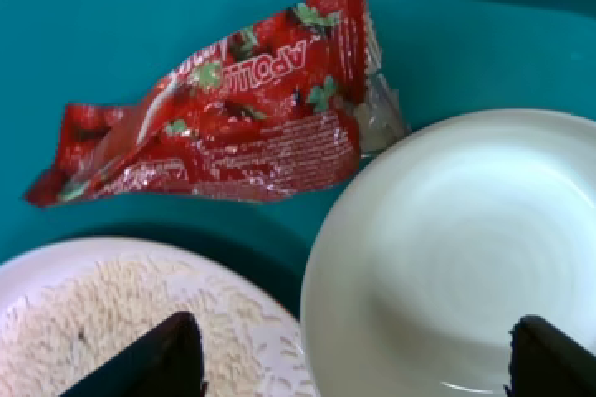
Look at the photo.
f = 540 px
gripper approach distance the plate seen at (58, 308) = 87 mm
the plate seen at (58, 308) side-to-side offset relative to the gripper = left: 114 mm
